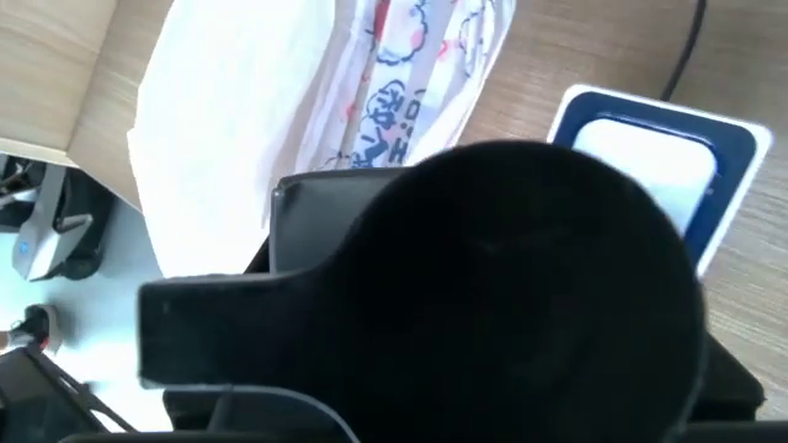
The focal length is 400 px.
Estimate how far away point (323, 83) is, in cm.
36.0
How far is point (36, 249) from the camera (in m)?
1.520
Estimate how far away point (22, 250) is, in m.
1.565
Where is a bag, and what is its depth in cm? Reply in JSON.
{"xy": [304, 86], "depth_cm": 35.3}
